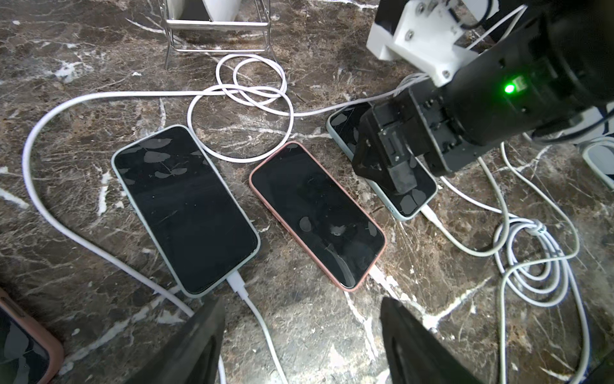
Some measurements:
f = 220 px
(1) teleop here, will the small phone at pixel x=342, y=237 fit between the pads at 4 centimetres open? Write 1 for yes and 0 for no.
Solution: 0
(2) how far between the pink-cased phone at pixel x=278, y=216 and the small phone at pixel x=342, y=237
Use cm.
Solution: 6.8 centimetres
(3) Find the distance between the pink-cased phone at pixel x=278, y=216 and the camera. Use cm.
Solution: 21.5 centimetres
